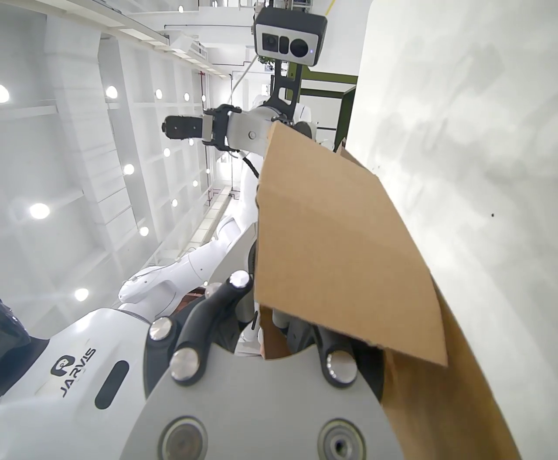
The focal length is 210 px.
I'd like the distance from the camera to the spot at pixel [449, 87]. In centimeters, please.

Approximately 23.6 cm.

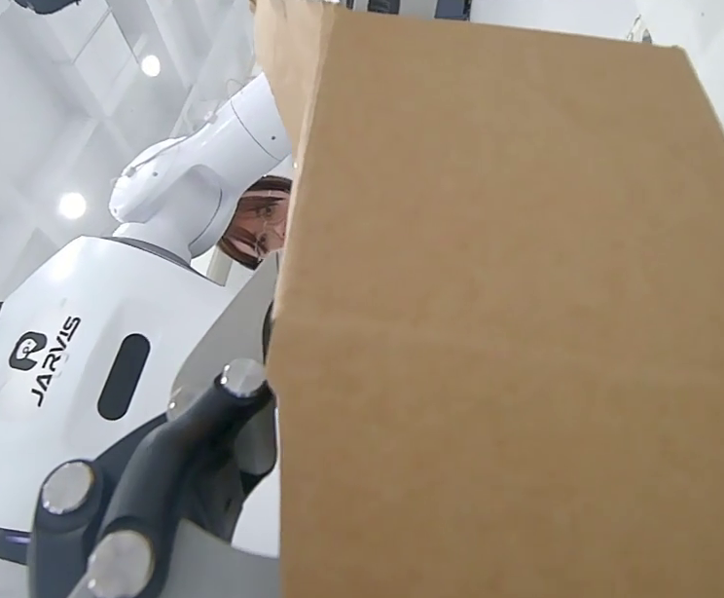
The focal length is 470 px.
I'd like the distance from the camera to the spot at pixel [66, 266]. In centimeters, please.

Approximately 41.0 cm.

